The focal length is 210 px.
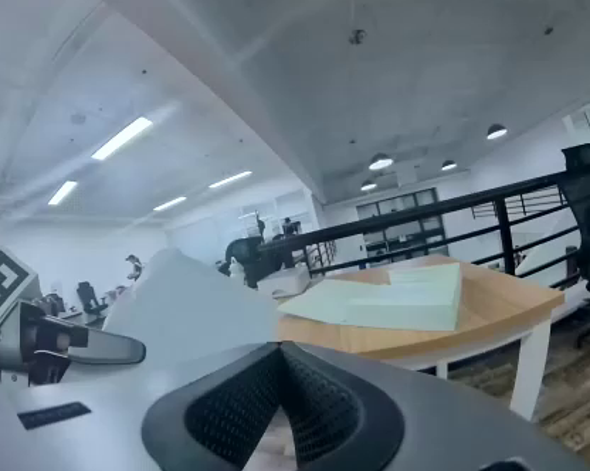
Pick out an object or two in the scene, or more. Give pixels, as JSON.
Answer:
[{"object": "folder", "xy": [382, 295]}, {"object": "paper", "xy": [190, 295]}]

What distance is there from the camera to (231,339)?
0.262 meters

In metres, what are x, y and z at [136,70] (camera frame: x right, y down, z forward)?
(-2.144, -2.267, 2.066)

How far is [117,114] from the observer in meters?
2.606

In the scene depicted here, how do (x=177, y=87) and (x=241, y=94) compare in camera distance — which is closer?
(x=241, y=94)

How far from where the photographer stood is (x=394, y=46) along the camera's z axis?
2.452 metres

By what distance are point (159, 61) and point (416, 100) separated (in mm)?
4649

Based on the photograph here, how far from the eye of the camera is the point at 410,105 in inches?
152.32

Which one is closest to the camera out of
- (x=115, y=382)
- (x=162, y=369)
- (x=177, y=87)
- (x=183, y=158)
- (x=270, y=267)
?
(x=115, y=382)

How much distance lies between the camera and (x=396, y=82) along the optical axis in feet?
10.553

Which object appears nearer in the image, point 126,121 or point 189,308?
point 189,308

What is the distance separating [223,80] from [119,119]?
9.934 feet

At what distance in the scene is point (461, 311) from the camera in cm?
41.4

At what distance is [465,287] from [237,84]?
1750 millimetres

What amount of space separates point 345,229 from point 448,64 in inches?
165.51

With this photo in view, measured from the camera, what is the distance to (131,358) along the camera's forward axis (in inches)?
6.36

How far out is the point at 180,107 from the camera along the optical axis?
3.021 m

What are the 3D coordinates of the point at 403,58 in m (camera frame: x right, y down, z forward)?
(1.789, -2.863, 2.700)
